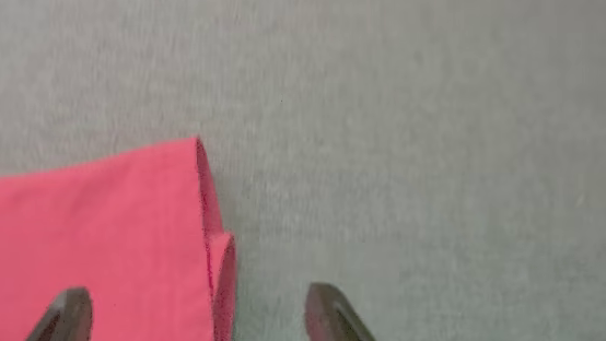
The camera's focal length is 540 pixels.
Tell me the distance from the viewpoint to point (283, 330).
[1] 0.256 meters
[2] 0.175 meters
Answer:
2
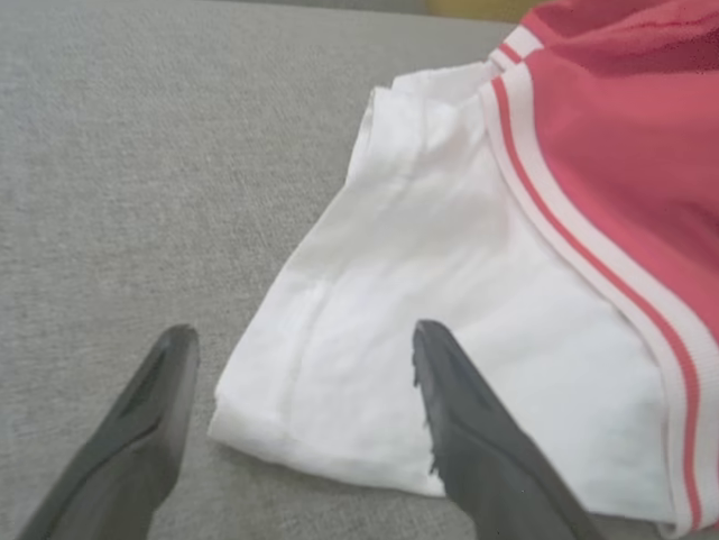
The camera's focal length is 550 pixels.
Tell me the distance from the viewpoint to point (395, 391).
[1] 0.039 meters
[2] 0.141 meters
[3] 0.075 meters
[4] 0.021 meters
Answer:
2
